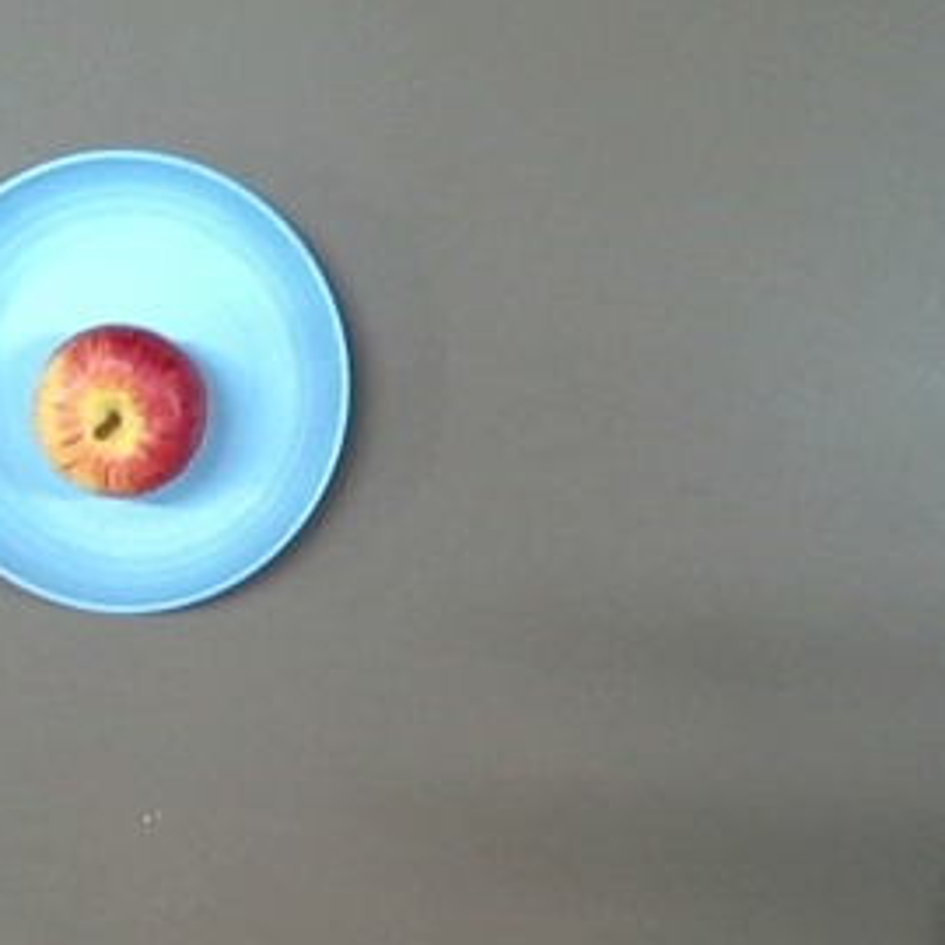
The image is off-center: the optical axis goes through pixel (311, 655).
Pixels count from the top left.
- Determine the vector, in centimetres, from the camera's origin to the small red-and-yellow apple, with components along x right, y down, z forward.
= (-7.9, -9.8, 55.4)
